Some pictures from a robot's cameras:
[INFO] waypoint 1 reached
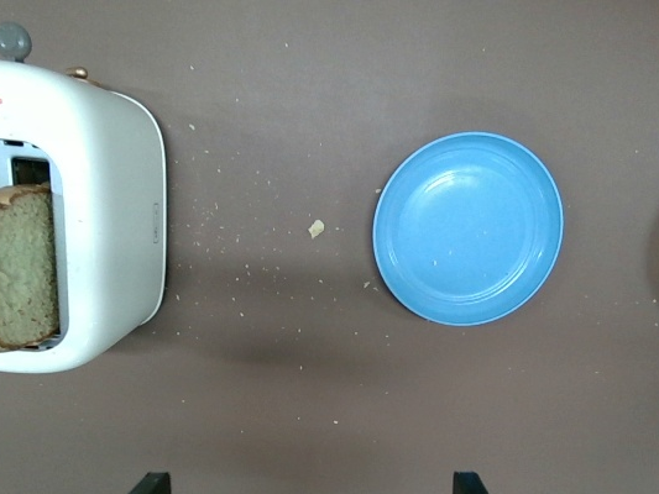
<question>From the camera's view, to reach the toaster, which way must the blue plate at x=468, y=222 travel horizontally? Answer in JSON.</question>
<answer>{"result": "left"}</answer>
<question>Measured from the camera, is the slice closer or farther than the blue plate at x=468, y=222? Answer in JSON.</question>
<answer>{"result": "closer"}</answer>
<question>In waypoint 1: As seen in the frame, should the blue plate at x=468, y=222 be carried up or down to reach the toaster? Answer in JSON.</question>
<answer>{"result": "up"}</answer>
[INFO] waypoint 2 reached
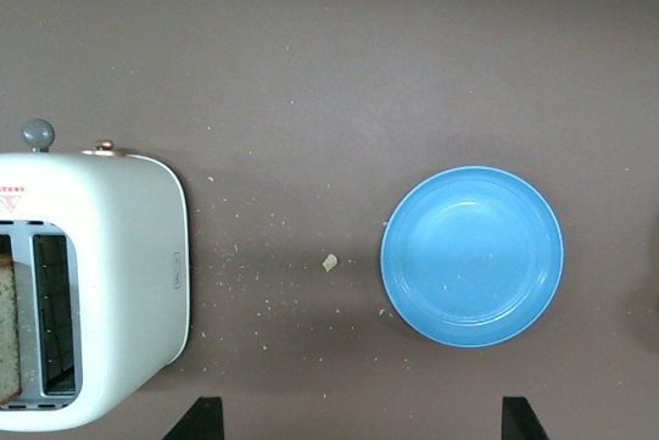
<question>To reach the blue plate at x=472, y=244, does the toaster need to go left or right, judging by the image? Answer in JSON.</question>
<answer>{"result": "right"}</answer>
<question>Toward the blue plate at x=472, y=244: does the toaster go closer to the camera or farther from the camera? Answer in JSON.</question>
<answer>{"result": "farther"}</answer>
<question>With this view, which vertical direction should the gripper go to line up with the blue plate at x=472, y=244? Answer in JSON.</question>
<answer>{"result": "up"}</answer>
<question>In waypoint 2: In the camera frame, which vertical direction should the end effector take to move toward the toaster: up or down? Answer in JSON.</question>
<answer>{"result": "up"}</answer>
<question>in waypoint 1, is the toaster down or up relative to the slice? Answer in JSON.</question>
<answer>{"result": "up"}</answer>
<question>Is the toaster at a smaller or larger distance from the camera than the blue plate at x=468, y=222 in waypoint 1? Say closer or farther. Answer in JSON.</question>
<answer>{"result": "closer"}</answer>
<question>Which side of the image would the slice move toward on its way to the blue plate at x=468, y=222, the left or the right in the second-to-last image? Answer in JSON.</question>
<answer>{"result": "right"}</answer>
